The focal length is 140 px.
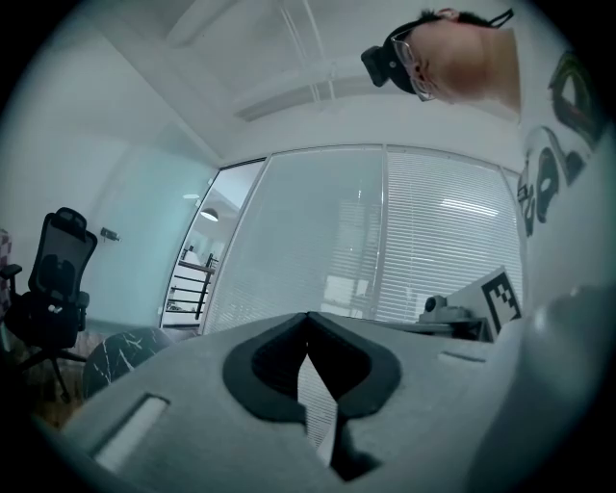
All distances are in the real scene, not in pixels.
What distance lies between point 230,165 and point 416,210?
2049 mm

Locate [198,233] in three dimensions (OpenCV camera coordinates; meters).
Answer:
(-1.810, -0.145, 2.127)

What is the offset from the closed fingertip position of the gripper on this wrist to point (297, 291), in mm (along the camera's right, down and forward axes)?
(-57, 228, 697)

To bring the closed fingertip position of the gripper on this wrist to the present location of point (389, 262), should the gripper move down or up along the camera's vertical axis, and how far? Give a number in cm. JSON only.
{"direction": "down", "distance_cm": 5.3}

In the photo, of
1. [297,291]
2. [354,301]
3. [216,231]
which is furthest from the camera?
[216,231]

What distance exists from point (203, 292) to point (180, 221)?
123.5 cm

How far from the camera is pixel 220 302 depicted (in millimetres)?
968

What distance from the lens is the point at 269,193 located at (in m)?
1.191

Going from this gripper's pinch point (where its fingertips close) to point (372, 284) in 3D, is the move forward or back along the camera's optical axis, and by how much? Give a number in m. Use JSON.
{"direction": "forward", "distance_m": 0.580}

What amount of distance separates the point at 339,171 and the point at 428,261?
0.835 m

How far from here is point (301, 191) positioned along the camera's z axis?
106.9 cm

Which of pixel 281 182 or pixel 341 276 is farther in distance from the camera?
pixel 281 182

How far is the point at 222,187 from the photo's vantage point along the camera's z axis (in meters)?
2.094

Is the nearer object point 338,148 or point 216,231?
point 338,148

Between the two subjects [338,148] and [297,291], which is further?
[338,148]

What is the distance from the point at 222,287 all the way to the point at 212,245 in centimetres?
176.3

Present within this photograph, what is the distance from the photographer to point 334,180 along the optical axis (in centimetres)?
100.1

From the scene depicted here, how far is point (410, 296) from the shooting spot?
1.978 ft

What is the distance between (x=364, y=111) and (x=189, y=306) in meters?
3.540

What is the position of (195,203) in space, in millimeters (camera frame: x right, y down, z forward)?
(-1446, -504, 1609)

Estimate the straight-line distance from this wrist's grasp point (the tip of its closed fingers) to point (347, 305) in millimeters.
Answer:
673

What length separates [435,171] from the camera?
2.472 ft

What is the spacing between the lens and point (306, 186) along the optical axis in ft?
3.508

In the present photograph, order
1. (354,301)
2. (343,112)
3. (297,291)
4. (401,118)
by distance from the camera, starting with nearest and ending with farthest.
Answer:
(354,301)
(297,291)
(401,118)
(343,112)

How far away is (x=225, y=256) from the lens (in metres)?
1.107

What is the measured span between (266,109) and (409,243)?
270.9 centimetres

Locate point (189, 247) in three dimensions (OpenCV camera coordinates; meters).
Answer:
(-1.906, 0.096, 1.997)
